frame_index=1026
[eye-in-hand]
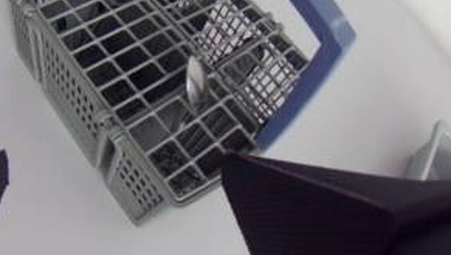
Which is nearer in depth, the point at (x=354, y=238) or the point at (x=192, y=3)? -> point at (x=354, y=238)
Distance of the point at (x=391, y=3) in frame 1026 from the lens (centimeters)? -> 60.2
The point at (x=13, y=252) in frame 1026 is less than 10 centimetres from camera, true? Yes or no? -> No
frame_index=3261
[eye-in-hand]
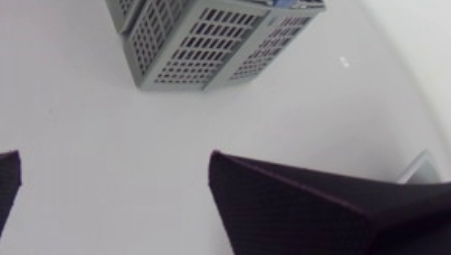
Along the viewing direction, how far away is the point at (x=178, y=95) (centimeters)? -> 31.8
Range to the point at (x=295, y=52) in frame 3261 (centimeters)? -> 46.7
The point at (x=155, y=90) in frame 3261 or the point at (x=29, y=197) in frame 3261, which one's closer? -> point at (x=29, y=197) in frame 3261
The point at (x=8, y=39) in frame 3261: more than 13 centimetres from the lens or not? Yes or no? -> Yes
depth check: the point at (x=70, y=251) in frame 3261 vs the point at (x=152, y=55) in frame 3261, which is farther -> point at (x=152, y=55) in frame 3261
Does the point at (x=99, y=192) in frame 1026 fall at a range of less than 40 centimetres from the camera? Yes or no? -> Yes
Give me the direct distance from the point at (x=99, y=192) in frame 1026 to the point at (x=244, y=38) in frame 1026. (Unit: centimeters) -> 16.7
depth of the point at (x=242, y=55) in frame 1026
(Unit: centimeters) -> 23.1
